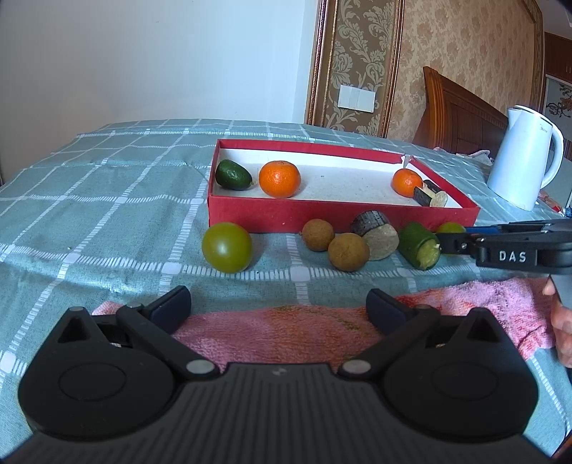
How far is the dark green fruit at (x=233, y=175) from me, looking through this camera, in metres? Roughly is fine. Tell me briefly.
The dark green fruit at (x=233, y=175) appears at a camera distance of 0.28m.
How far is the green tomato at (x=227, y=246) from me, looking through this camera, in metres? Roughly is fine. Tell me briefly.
The green tomato at (x=227, y=246) appears at a camera distance of 0.17m.
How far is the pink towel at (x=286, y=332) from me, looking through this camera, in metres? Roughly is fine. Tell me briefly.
The pink towel at (x=286, y=332) appears at a camera distance of 0.12m.
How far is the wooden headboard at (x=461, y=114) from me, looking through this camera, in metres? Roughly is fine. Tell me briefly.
The wooden headboard at (x=461, y=114) appears at a camera distance of 1.11m.
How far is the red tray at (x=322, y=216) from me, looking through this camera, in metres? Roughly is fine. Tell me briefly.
The red tray at (x=322, y=216) appears at a camera distance of 0.22m.
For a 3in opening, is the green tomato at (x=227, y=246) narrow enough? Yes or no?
yes
